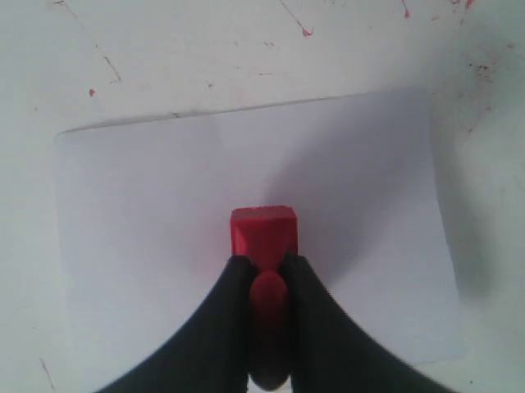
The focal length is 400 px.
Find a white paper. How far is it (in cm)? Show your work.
Location: (148, 205)
Endpoints: (64, 269), (440, 222)
Span in pixels = √((440 - 64)² + (269 - 222)²) = 379 px
Actual span ≈ 15.0 cm
Depth = focal length · actual span / span in pixels = 400 · 15.0 / 379 = 15.8 cm
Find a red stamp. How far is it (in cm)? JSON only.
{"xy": [262, 232], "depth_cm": 11.6}
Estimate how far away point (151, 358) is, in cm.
6.9
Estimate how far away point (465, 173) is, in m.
0.163
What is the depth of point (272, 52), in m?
0.157
